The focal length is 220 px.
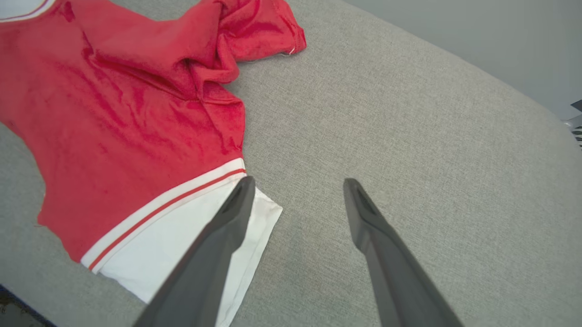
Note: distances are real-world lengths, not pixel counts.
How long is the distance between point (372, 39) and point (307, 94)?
0.134 meters

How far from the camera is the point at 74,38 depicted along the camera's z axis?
21.6 cm

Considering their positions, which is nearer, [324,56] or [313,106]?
[313,106]

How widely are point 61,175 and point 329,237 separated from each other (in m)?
0.253

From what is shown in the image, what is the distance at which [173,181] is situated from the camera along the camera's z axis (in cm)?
20.2

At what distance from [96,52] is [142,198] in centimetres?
15.0

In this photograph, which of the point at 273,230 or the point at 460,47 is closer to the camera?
the point at 273,230

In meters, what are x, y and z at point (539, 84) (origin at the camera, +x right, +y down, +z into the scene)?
(0.508, -0.161, 0.430)

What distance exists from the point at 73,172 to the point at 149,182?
72mm

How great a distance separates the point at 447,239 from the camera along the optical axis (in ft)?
0.719

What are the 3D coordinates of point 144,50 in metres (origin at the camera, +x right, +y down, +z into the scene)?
(-0.128, -0.098, 0.191)

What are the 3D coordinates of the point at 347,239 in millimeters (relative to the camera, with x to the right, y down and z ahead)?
(53, 71, 207)

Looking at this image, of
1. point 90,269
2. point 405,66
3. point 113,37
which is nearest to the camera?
point 90,269

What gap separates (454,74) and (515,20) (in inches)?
9.07

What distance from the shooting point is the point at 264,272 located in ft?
0.638

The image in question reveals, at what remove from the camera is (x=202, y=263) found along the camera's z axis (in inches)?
2.51

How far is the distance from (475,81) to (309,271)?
0.332 metres

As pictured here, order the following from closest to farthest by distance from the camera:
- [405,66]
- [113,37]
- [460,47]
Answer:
[113,37]
[405,66]
[460,47]

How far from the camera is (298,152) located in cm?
22.4

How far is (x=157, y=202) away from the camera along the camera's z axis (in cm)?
19.7

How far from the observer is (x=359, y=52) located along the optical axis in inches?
10.94

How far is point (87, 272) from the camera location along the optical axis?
0.187 metres

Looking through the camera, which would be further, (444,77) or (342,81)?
(444,77)
